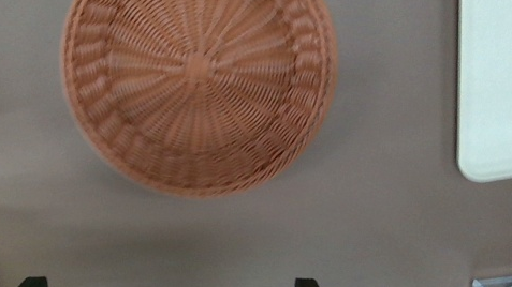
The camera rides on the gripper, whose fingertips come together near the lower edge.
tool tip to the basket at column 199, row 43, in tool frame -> right 0.006 m, then up 0.122 m, then forward 0.338 m
